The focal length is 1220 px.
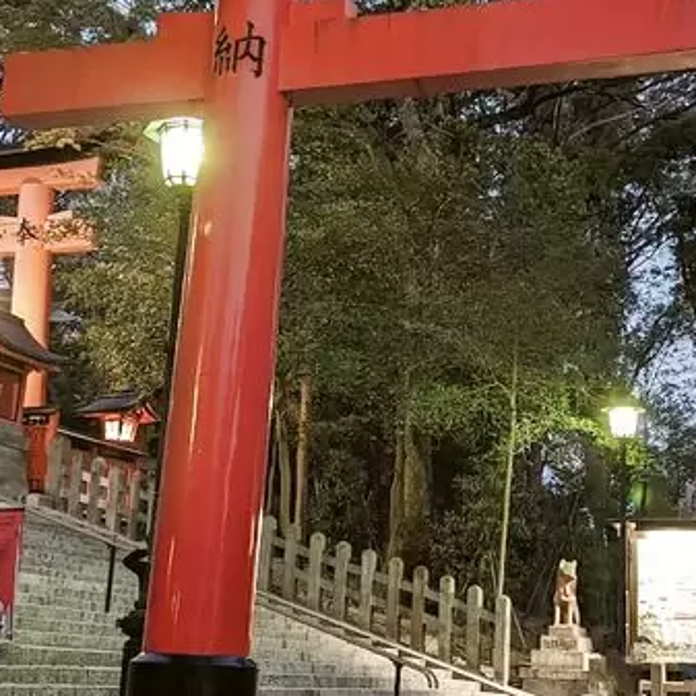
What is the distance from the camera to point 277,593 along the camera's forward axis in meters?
17.3

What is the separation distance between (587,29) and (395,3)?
1432 centimetres

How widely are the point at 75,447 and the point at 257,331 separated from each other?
1678 centimetres

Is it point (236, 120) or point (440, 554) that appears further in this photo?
point (440, 554)

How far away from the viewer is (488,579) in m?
21.7

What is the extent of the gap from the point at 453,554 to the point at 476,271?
6058 mm

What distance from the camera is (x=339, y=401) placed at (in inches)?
862

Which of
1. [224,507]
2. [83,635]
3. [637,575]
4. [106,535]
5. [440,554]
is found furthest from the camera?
[440,554]

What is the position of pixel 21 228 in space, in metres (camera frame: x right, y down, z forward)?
(-5.37, -1.99, 20.54)

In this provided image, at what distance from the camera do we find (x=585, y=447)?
77.5ft

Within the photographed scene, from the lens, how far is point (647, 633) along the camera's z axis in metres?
15.6

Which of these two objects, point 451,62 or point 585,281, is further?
point 585,281

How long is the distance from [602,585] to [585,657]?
23.8 feet

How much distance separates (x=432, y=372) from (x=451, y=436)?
3.48m

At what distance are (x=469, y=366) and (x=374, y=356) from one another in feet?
5.37

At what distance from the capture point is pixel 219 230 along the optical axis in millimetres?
6202

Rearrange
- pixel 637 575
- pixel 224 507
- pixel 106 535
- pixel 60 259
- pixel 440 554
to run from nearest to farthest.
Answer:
pixel 224 507
pixel 637 575
pixel 106 535
pixel 440 554
pixel 60 259

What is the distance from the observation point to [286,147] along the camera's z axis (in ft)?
21.4

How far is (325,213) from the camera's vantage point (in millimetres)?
17537

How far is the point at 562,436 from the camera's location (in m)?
23.2

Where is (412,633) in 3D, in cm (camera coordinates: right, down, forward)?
(89, 388, 1665)

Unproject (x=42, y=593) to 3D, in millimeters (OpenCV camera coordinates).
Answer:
(-3300, 2666, 13554)

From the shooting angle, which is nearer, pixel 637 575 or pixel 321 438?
pixel 637 575
